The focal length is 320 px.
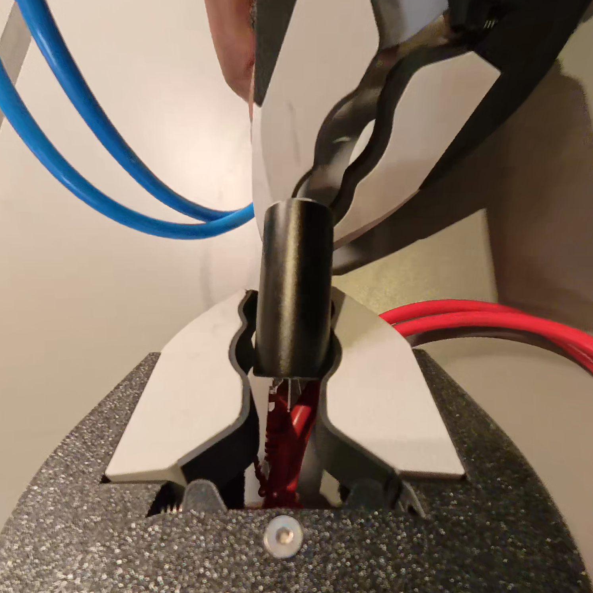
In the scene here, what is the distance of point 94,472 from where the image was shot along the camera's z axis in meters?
0.059

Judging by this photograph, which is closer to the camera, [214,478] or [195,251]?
[214,478]

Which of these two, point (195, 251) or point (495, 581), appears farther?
point (195, 251)

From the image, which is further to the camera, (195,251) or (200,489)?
(195,251)

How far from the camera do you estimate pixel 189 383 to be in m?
0.080

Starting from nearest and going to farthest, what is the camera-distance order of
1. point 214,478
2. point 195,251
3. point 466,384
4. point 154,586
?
point 154,586
point 214,478
point 466,384
point 195,251

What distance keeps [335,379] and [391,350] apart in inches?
0.86

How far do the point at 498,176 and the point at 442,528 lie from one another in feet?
0.516

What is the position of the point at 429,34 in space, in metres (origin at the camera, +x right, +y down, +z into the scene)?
(0.047, -0.093, 0.124)

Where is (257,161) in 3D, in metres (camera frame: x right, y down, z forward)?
(-0.015, -0.049, 0.123)

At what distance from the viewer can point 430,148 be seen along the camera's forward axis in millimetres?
122

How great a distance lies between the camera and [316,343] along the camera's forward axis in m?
0.087

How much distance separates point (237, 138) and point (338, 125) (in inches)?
2.48

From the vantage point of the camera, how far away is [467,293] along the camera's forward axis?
14.5 centimetres

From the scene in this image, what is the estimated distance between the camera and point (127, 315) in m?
0.190

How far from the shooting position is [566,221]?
143 mm

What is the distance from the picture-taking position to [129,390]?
0.077 m

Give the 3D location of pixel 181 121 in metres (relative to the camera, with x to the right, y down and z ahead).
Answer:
(-0.078, -0.116, 0.222)

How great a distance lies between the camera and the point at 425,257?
0.154 meters

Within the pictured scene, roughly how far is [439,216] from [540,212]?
0.040m

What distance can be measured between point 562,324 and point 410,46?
0.120m

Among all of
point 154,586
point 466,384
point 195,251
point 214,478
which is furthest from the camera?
point 195,251

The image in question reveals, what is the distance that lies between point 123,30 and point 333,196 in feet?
0.792
